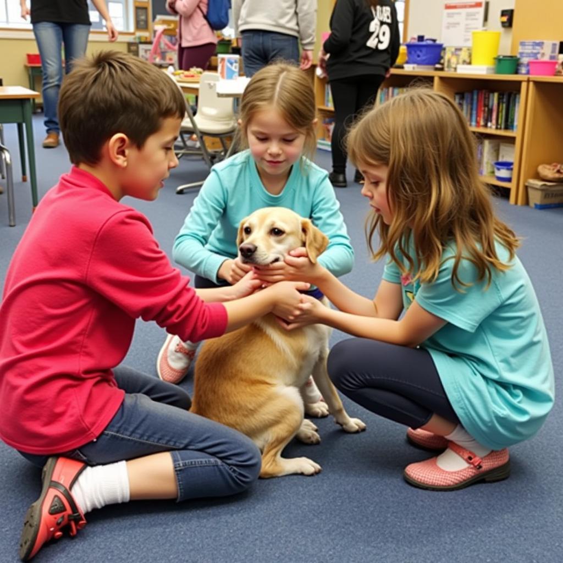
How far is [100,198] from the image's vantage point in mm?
1371

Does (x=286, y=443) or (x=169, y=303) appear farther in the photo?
(x=286, y=443)

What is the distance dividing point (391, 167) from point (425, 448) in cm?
78

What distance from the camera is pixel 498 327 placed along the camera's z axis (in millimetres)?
1541

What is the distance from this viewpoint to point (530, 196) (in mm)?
4691

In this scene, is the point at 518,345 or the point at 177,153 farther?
the point at 177,153

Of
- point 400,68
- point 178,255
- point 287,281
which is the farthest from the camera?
point 400,68

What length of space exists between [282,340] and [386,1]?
383cm

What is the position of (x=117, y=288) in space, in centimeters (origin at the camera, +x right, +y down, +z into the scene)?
(-33, 2, 135)

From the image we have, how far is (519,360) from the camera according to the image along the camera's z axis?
156cm

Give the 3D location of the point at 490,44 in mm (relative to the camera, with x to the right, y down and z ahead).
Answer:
(1562, -1771, 4949)

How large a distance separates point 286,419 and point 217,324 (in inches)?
12.5

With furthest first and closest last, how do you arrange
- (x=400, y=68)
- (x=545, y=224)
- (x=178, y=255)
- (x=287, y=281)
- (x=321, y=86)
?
(x=321, y=86), (x=400, y=68), (x=545, y=224), (x=178, y=255), (x=287, y=281)

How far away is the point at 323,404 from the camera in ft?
6.55

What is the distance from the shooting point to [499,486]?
162 cm

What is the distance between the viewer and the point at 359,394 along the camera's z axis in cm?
164

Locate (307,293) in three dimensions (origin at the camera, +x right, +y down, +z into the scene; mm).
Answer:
(75, 34, 1904)

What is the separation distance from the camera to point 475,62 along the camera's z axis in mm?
5066

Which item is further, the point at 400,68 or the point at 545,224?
the point at 400,68

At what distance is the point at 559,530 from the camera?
4.73 feet

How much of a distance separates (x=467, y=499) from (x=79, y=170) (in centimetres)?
117

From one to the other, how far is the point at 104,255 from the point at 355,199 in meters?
3.65

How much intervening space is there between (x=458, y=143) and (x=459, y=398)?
0.58m
